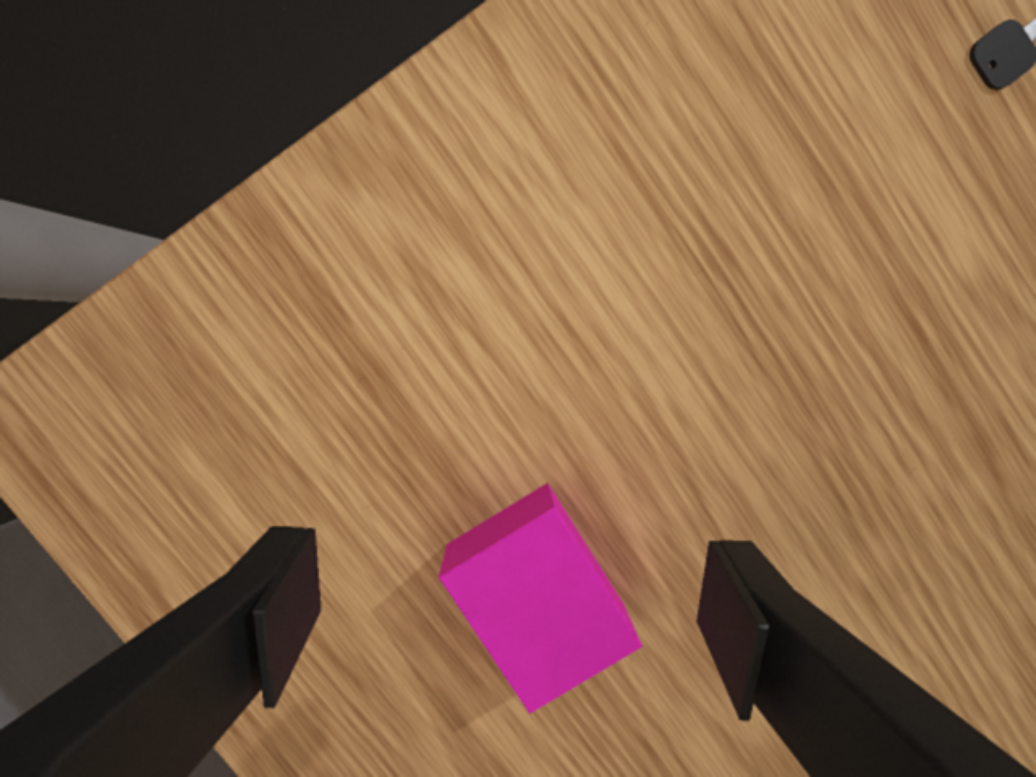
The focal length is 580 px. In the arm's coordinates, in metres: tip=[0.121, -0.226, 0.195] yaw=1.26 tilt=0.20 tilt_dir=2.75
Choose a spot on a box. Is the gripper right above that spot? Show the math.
Box: at (538, 599)
Where the gripper would land: (506, 446)
Error right in the picture ≈ 0.016 m
Error up in the picture ≈ -0.061 m
Picture right, in the arm's axes = (cos(yaw), sin(yaw)) = (cos(1.26), sin(1.26)) = (0.306, 0.952)
Picture up, in the arm's axes = (-sin(yaw), cos(yaw)) = (-0.952, 0.306)
Move = error right × picture right + error up × picture up = 0.016 × (0.306, 0.952) + (-0.061) × (-0.952, 0.306) = (0.063, -0.003) m
New position = tip + move = (0.121, -0.226) + (0.063, -0.003) = (0.184, -0.229) m
Length of the move = √(0.063² + (-0.003)²) = 0.063 m
Lined up (within 0.02 m)? 0.063 ≥ 0.02, so no
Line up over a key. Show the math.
Key: at (1004, 54)
Where the gripper would land: (506, 446)
Error right in the picture ≈ 0.235 m
Error up in the picture ≈ 0.201 m
Picture right, in the arm's axes = (cos(yaw), sin(yaw)) = (cos(1.26), sin(1.26)) = (0.306, 0.952)
Picture up, in the arm's axes = (-sin(yaw), cos(yaw)) = (-0.952, 0.306)
Move = error right × picture right + error up × picture up = 0.235 × (0.306, 0.952) + 0.201 × (-0.952, 0.306) = (-0.119, 0.285) m
New position = tip + move = (0.121, -0.226) + (-0.119, 0.285) = (0.002, 0.059) m
Length of the move = √((-0.119)² + 0.285²) = 0.309 m
Lined up to begin with (within 0.02 m)? 0.309 ≥ 0.02, so no
